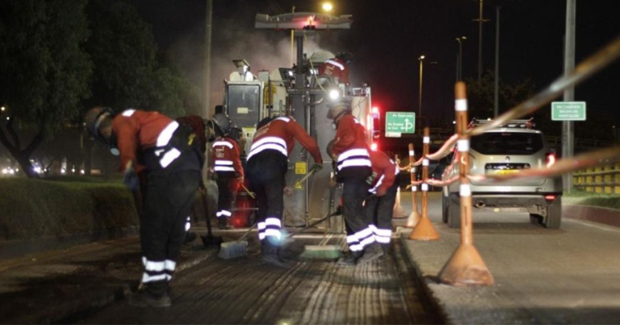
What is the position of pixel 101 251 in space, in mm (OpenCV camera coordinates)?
(-2821, 1205, 11453)

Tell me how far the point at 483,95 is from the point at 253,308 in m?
49.2

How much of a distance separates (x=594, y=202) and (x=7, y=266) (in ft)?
42.1

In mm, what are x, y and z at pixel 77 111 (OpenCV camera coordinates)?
(-7840, -1733, 28594)

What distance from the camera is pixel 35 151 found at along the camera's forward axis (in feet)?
235

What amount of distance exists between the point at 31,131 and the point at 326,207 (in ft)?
135

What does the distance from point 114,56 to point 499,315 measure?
106 ft

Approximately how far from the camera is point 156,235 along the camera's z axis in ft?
23.4

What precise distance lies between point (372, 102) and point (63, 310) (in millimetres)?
11911

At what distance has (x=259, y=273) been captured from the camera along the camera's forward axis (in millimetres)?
9422

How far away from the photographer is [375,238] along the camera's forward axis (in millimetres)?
10672

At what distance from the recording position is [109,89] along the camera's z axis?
37.1m

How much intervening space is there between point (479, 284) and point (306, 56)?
35.1ft

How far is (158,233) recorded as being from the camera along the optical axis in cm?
714

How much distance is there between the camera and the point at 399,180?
12055 mm

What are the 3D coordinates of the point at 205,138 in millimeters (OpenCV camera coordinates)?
(-1446, -326, 11688)

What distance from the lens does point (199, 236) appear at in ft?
44.6

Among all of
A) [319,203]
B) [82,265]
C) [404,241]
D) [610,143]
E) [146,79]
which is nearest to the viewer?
[82,265]

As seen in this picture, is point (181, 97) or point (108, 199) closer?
point (108, 199)

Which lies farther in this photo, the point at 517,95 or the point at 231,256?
the point at 517,95

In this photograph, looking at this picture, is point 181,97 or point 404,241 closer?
point 404,241

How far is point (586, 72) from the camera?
5012 mm

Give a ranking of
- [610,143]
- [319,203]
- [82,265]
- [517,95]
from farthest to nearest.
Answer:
[610,143] → [517,95] → [319,203] → [82,265]
